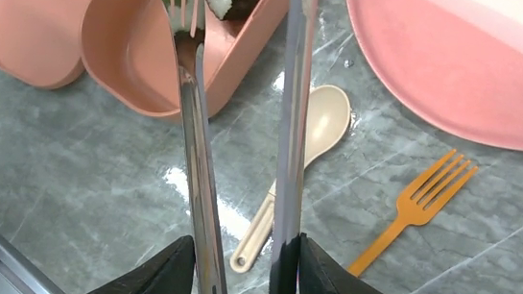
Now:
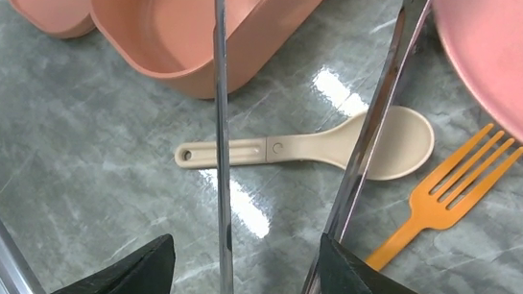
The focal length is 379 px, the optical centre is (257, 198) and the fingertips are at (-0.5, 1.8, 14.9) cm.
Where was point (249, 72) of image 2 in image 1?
[226, 98]
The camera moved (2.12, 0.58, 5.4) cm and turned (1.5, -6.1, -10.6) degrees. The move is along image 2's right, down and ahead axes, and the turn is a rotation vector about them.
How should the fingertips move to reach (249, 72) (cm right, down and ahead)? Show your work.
In image 1: (226, 98)
Lens distortion: small
Without the rotation = (226, 98) rotated by (-1.5, 6.1, 10.6) degrees = (284, 108)
Parallax in y = 108 − 72 = 36 px
Pixels from centre = 108 − 198 = -90 px
Depth = (focal length × move down − pixels from centre × move ahead) ÷ parallax = (379 × 0.58 − (-90) × 5.4) ÷ 36 = (219.82 − (-486)) ÷ 36 = 705.82 ÷ 36 = 19.6 cm
Right of the camera = (x − centre x) × depth ÷ focal length = (249 − 257) × 19.6 ÷ 379 = -0.4 cm
Down from the camera = (y − centre y) × depth ÷ focal length = (72 − 198) × 19.6 ÷ 379 = -6.5 cm
From the fingertips = (right, down, depth) − fingertips = (-0.4, -6.5, 19.6) − (-0.5, 1.8, 14.9) = (0.1, -8.3, 4.7) cm
Is that point where the fingertips would close? no
